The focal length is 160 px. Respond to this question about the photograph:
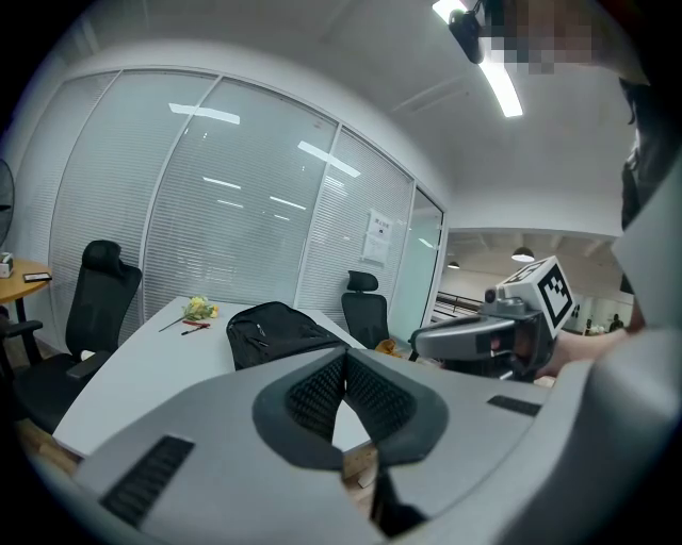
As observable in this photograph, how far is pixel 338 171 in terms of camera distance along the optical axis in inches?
49.08

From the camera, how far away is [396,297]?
183.3 cm

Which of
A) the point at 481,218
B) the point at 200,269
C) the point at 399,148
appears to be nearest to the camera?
the point at 200,269

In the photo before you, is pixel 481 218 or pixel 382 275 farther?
pixel 481 218

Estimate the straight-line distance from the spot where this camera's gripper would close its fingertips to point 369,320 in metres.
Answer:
1.215

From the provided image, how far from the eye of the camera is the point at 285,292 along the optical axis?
45.29 inches

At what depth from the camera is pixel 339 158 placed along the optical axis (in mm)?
1234

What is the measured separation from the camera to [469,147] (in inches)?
81.43

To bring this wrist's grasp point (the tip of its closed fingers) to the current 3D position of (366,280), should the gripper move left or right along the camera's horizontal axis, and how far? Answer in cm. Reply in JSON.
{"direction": "right", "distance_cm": 19.3}

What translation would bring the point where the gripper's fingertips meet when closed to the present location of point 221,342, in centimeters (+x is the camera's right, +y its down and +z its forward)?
(-48.7, 22.6, 40.4)

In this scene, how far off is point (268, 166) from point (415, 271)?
196.4 centimetres

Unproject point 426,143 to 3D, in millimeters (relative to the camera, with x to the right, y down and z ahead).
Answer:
(1252, -1922, 1858)

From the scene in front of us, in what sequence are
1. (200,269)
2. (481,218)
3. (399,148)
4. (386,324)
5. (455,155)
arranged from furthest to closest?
(455,155) > (481,218) > (399,148) > (386,324) > (200,269)

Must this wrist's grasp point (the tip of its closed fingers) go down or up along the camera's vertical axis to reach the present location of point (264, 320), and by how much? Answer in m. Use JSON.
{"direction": "down", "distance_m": 0.140}

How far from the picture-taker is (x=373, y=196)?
147.0cm

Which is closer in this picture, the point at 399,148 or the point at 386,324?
the point at 386,324

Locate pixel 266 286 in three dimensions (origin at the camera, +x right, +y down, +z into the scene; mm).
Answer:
(-540, 110, 1079)

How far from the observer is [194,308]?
0.583m

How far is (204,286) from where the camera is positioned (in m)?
0.851

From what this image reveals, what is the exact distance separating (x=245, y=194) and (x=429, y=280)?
247.5 centimetres

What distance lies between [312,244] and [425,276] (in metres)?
1.746

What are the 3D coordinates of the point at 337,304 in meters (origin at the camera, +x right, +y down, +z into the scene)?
(-0.049, 0.296, 1.398)

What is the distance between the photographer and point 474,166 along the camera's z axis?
205.9 centimetres

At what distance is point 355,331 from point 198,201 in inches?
54.36

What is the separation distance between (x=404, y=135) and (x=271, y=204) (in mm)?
1898

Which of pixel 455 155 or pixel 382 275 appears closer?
pixel 382 275

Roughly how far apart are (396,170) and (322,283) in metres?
1.526
